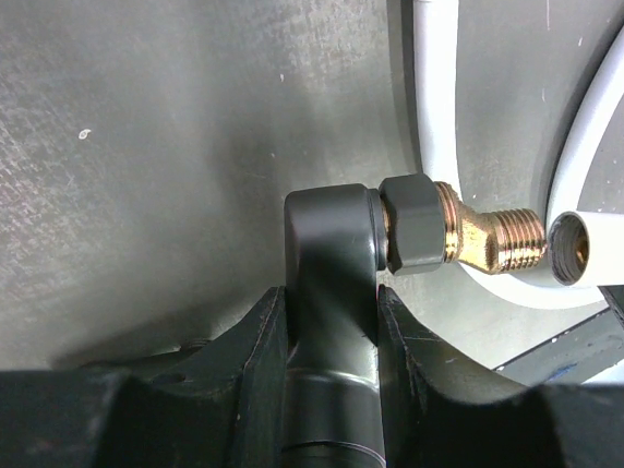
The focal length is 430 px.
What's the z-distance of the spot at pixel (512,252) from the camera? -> 0.124 m.
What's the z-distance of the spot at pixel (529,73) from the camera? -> 0.178 m.
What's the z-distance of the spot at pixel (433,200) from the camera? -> 0.120 m.
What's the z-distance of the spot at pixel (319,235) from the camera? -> 0.118 m.
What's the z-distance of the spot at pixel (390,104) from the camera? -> 0.163 m.
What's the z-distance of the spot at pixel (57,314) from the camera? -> 0.164 m.
